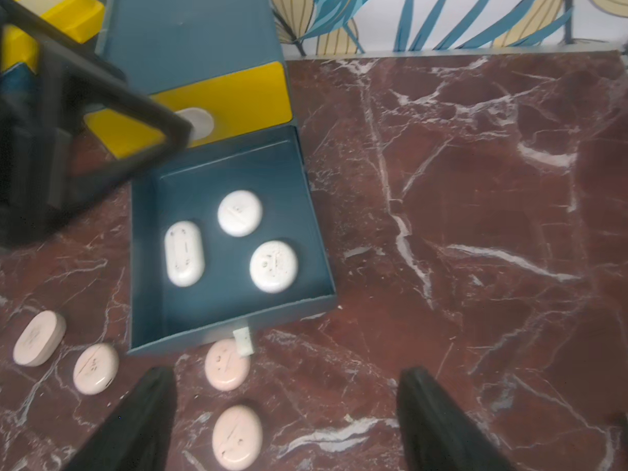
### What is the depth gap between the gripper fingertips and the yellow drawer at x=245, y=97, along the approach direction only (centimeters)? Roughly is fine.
26 centimeters.

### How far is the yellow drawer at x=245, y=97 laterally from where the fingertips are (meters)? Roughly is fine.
Left 0.04 meters.

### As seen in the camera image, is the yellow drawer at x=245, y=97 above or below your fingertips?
Above.

